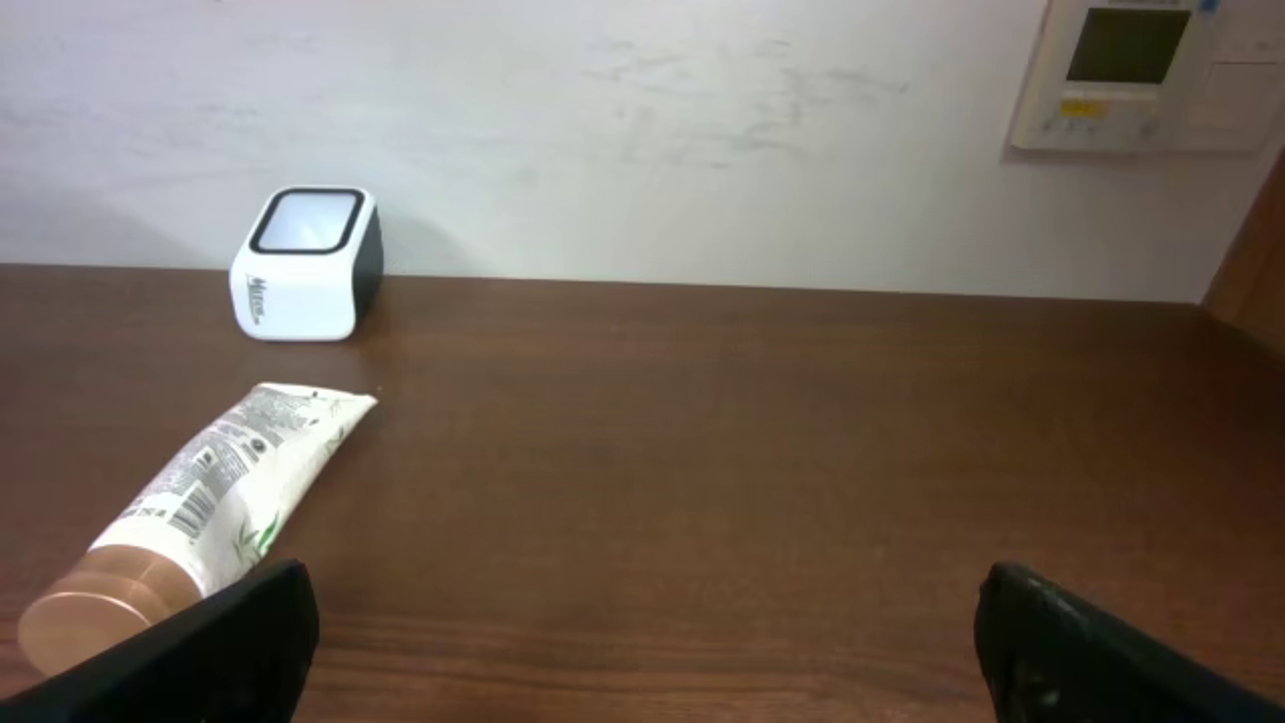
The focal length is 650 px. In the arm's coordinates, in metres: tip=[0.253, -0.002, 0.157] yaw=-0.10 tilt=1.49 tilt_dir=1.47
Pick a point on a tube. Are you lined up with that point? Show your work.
Tube: at (193, 531)
Spot straight below the gripper: below the picture
Offset right in the picture ≈ -0.177 m
Offset up in the picture ≈ 0.126 m
Picture right, in the arm's axes = (cos(yaw), sin(yaw)) = (cos(-0.10), sin(-0.10)) = (0.995, -0.100)
Picture up, in the arm's axes = (-sin(yaw), cos(yaw)) = (0.100, 0.995)
Move = offset right * picture right + offset up * picture up = -0.177 * (0.995, -0.100) + 0.126 * (0.100, 0.995) = (-0.164, 0.143) m
New position = tip + move = (0.253, -0.002) + (-0.164, 0.143) = (0.089, 0.141) m
Length of the move = sqrt((-0.164)^2 + 0.143^2) = 0.218 m
Lined up (within 0.02 m)? 0.218 >= 0.02, so no
